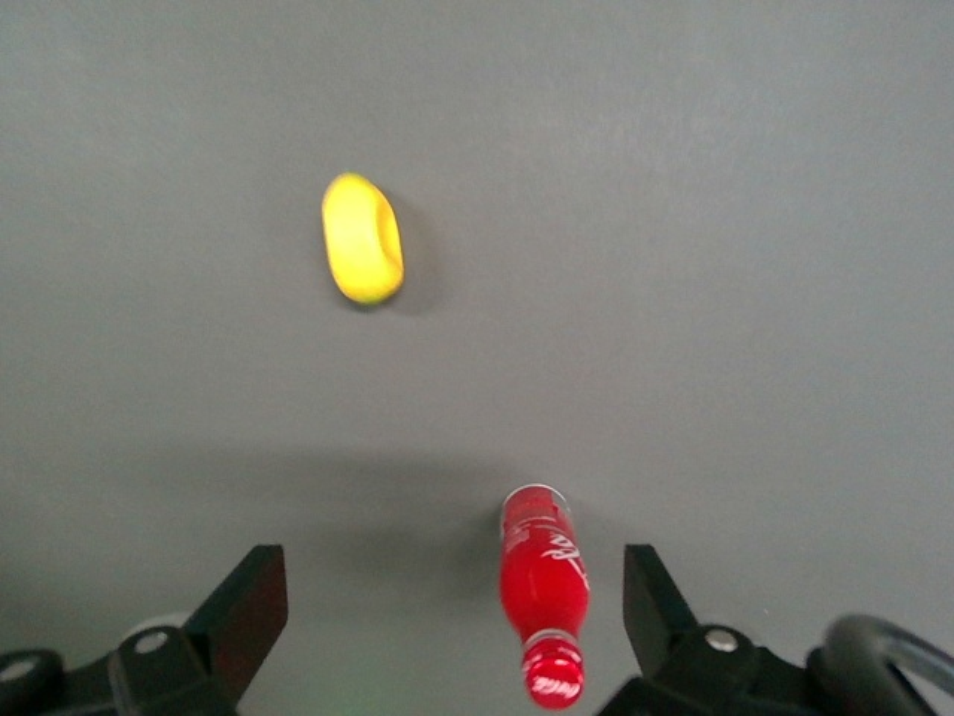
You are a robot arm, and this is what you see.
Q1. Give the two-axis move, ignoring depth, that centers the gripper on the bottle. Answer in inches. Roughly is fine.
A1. Move 2 inches right and 3 inches down.

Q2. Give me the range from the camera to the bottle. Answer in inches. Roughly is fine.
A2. 11 inches, roughly.

